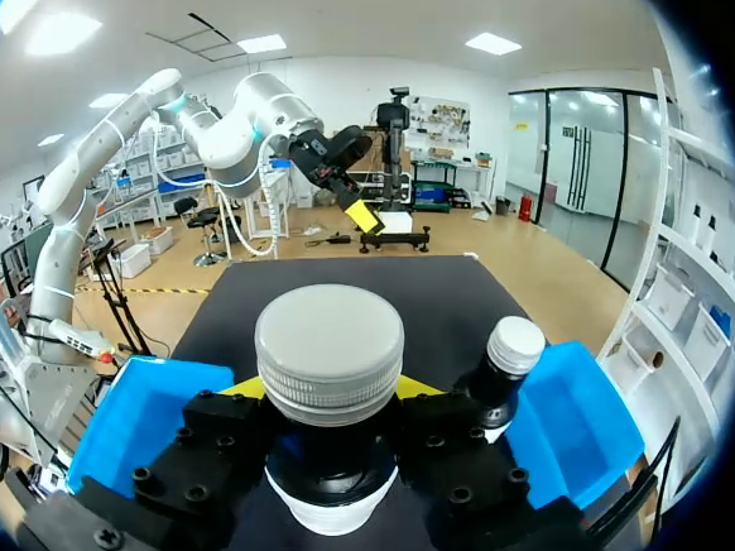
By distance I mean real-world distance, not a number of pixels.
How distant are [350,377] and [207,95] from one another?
16.145ft

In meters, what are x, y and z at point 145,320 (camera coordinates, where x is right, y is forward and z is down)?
(-1.618, 1.448, 0.332)

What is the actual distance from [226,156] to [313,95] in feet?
13.151

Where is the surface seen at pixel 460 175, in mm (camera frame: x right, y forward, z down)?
(1633, 4215, -1727)

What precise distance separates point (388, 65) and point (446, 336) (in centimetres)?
442.8

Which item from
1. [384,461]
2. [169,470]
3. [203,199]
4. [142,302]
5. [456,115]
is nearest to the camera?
[169,470]

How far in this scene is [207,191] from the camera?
128.34 inches

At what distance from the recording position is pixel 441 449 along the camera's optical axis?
6.4 centimetres

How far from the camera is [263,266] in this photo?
0.644 m

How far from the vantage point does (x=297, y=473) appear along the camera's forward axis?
0.256 feet

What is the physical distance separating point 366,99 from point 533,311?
3.696 m

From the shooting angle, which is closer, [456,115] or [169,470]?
[169,470]

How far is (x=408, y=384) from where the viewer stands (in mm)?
103

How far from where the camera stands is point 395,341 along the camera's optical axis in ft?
0.253

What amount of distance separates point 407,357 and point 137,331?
1.443 m

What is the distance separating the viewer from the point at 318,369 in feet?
0.218

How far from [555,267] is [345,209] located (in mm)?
2977

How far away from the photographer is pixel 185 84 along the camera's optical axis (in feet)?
9.292

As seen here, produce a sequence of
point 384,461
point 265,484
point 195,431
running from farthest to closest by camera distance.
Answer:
point 265,484 > point 384,461 > point 195,431

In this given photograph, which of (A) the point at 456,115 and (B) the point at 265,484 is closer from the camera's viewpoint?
(B) the point at 265,484

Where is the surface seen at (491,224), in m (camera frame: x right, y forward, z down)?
(1.792, 3.497, -0.728)

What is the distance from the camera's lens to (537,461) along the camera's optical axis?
0.191 metres

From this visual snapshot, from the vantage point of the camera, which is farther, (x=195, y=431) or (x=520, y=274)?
(x=520, y=274)
